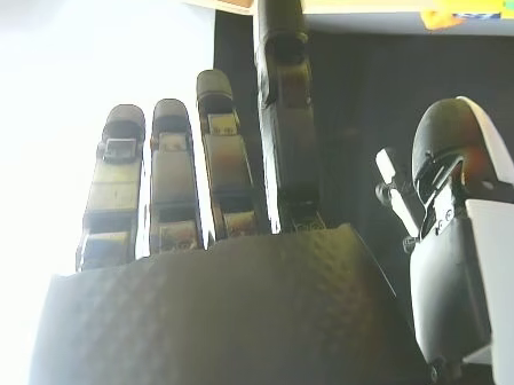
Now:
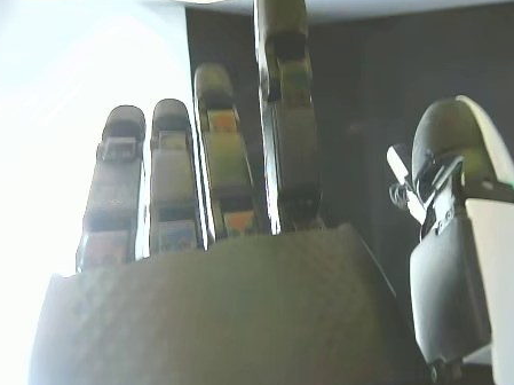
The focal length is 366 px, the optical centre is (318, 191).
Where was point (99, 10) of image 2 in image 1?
[142, 8]
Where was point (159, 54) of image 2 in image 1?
[188, 51]
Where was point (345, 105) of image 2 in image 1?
[345, 113]
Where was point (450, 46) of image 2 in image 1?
[445, 68]
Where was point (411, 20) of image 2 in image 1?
[412, 41]
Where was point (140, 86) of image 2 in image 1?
[168, 77]
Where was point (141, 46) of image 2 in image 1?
[174, 42]
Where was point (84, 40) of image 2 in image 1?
[126, 33]
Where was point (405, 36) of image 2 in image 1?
[406, 55]
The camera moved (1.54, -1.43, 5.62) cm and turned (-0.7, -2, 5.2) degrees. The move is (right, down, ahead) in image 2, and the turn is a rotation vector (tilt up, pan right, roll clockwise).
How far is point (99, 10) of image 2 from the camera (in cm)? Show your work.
Same point in image 1: (142, 8)
Lens distortion: too large to triangulate
Estimated depth ≈ 36.2 cm
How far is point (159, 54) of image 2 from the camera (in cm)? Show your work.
Same point in image 1: (188, 51)
Lens distortion: small
Corrected for the turn = (188, 51) rotated by (0.7, 2, -5.2) degrees = (189, 59)
Disparity in x = 189 - 159 = 30 px
Pixels from centre = 189 - 318 = -129 px
Depth = (focal length · move right - pixels from centre · move ahead) / disparity = (366 · 1.54 - (-129) · 5.62) / 30 = (563.64 - (-724.98)) / 30 = 1288.62 / 30 = 43.0 cm
